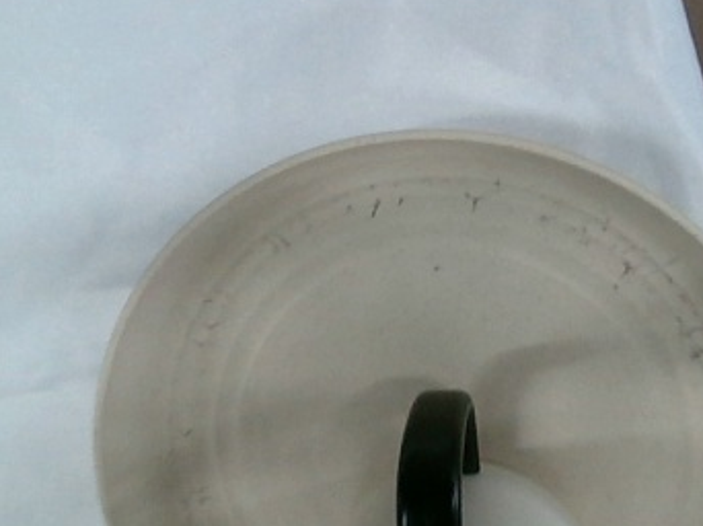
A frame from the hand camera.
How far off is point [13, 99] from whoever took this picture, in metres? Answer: Measured from the camera, point [13, 99] is 0.281m away.
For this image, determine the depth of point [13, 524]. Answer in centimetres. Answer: From the lens, point [13, 524] is about 32.1cm away.
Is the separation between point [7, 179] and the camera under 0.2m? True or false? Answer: False.
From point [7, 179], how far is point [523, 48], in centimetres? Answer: The segment joining point [7, 179] and point [523, 48] has a length of 18.2cm.
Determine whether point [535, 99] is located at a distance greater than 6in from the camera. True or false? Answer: True.
